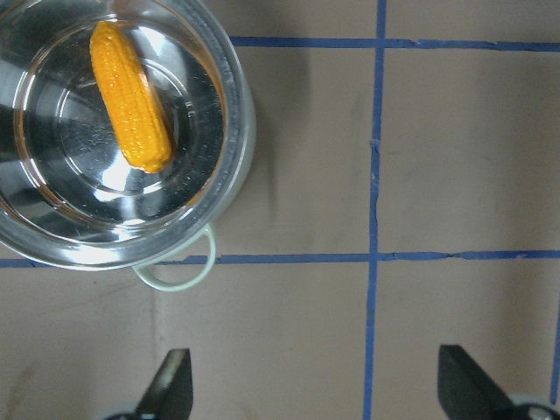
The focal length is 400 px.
The depth of the corn @ (131, 101) is three hundred forty-eight millimetres.
Before approaching the corn @ (131, 101), the arm must first move one hundred forty-two millimetres left and one hundred thirty-four millimetres up.
